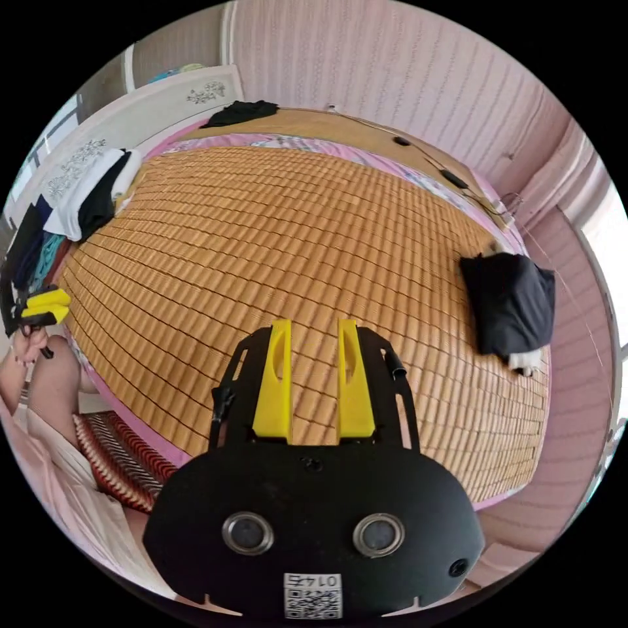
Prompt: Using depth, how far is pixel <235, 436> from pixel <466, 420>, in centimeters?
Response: 36.7 cm

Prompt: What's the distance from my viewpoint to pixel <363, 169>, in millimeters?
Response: 453 mm

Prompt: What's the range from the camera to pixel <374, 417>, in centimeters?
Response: 6.1 cm

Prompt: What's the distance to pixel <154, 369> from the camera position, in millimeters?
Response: 212 mm

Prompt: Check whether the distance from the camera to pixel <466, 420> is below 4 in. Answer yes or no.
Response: no

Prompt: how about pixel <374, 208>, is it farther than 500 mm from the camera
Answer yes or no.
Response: no

